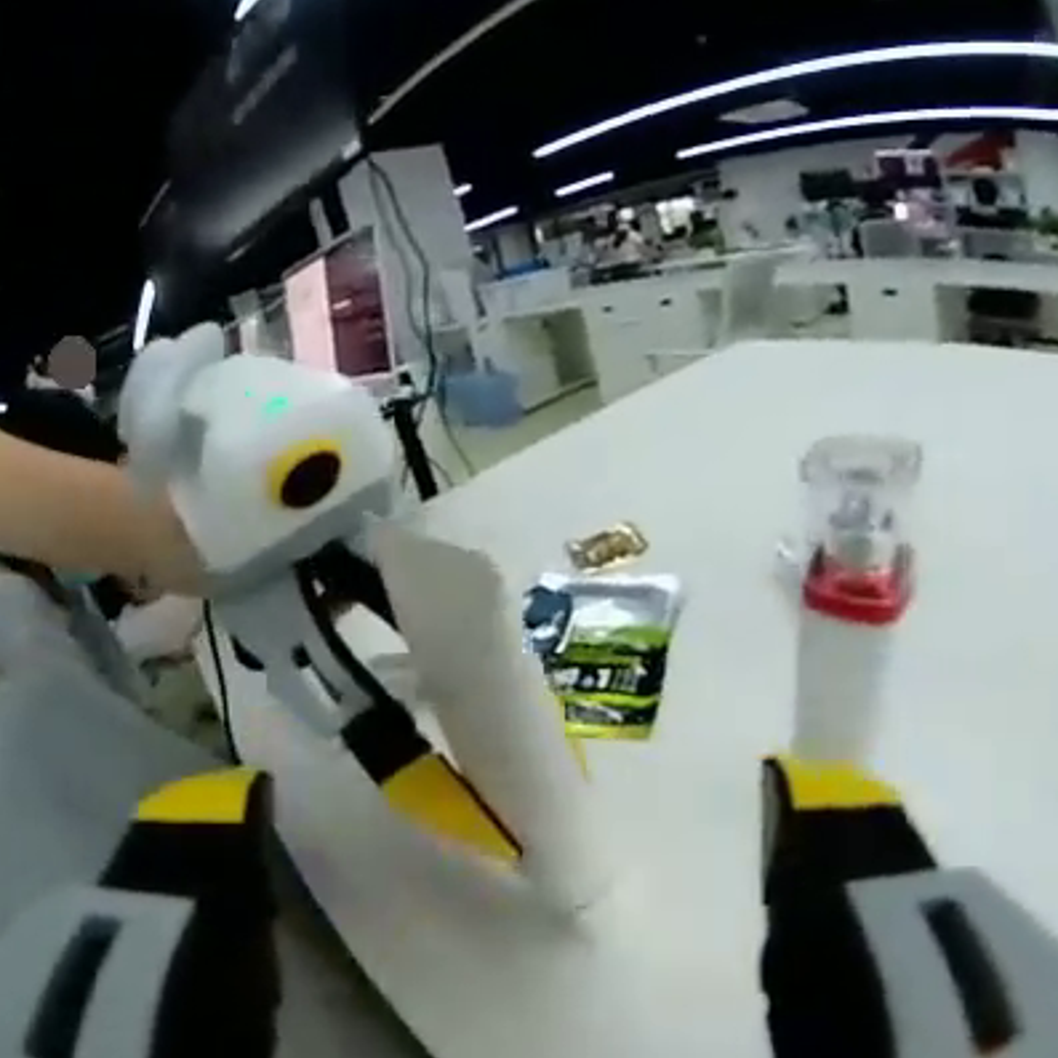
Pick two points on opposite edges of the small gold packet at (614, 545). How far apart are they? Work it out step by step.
Actual size ≈ 6.6 cm
Endpoints: (570, 561), (640, 536)
Apparent size = sqrt((640 - 570)^2 + (561 - 536)^2) = 74 px
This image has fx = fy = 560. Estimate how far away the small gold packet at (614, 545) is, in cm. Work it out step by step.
Depth = focal length * actual size / apparent size = 560 * 6.6 / 74 = 49.9 cm
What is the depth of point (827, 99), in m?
3.43
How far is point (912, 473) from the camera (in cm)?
13.5
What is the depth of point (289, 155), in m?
0.54
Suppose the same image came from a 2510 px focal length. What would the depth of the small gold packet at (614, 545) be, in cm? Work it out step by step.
Depth = focal length * actual size / apparent size = 2510 * 6.6 / 74 = 223.9 cm
